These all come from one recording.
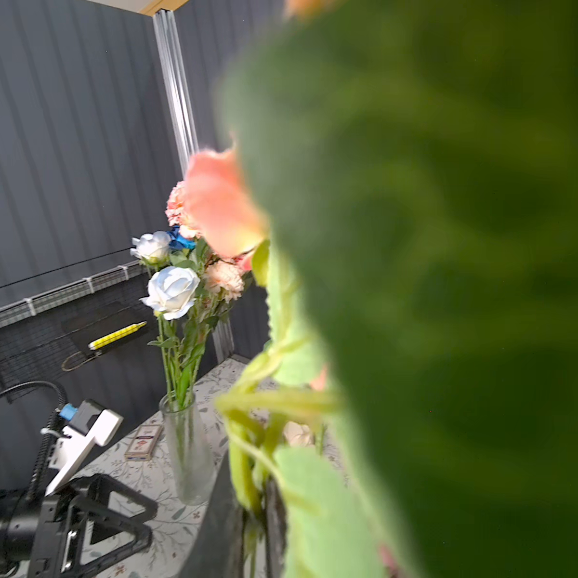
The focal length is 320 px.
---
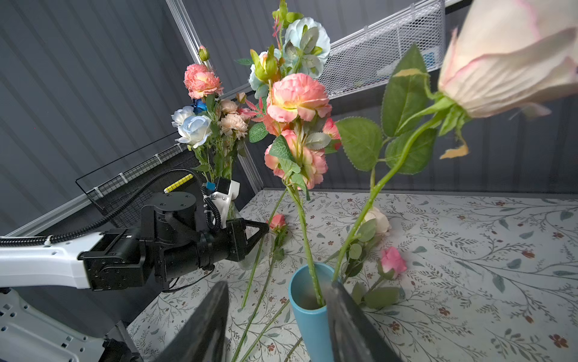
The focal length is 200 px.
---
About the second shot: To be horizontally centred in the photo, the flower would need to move right.
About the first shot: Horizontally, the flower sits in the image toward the left.
